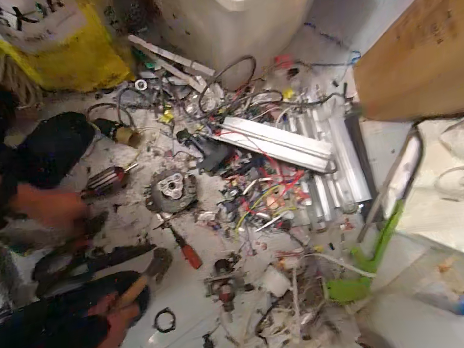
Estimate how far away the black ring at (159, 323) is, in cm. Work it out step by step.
Edges: (165, 307), (165, 333)
True size ≈ 5.6 cm
Size in pixels = 333 - 307 = 26 px
Focal length ≈ 250 px
Depth = focal length · true size / size in pixels = 250 · 5.6 / 26 = 53.8 cm
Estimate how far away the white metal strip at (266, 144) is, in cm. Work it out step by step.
Edges: (220, 126), (332, 160)
True size ≈ 27.6 cm
Size in pixels = √((332 - 220)² + (160 - 126)²) = 117 px
Depth = focal length · true size / size in pixels = 250 · 27.6 / 117 = 59.0 cm
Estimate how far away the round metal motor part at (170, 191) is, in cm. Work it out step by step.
Edges: (144, 191), (198, 191)
True size ≈ 12.6 cm
Size in pixels = 198 - 144 = 54 px
Depth = focal length · true size / size in pixels = 250 · 12.6 / 54 = 58.3 cm
